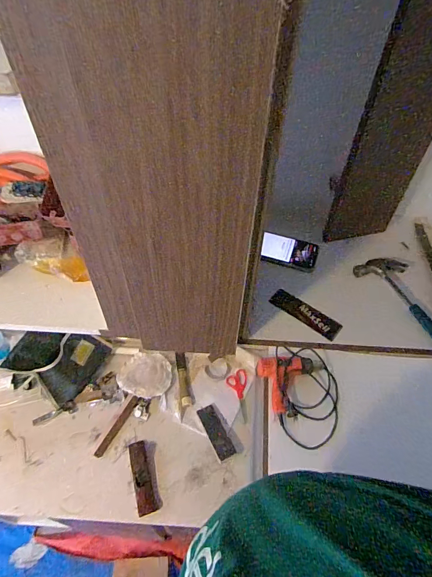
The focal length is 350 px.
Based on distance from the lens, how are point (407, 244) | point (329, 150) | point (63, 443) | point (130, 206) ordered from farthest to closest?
1. point (63, 443)
2. point (407, 244)
3. point (329, 150)
4. point (130, 206)

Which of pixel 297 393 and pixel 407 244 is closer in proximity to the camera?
pixel 407 244

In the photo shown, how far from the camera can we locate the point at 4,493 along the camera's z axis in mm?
1015

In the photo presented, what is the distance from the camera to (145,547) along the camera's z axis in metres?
1.448

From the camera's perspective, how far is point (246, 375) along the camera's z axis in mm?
1208

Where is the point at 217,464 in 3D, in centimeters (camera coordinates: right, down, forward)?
(0.3, 52.8, 103.9)

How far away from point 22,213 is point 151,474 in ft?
2.621

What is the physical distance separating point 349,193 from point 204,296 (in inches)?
15.10

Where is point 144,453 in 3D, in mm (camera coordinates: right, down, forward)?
(-216, 502, 1054)

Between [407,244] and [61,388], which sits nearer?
[407,244]

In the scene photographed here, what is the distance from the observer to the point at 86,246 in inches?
17.86

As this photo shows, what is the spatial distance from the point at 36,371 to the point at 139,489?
484mm

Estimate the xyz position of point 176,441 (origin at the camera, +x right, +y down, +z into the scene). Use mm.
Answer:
(-123, 475, 1081)

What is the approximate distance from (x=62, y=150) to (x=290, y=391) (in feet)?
3.304

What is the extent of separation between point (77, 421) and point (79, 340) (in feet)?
0.830

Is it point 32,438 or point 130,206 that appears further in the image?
point 32,438

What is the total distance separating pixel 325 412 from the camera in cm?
111.1

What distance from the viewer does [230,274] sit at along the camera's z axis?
446 mm

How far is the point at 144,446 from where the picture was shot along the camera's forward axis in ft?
3.496

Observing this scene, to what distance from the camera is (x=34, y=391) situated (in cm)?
111.9

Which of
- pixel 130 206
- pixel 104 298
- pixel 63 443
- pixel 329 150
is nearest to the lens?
pixel 130 206

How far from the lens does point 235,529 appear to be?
35.0 centimetres

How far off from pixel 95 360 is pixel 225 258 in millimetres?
913
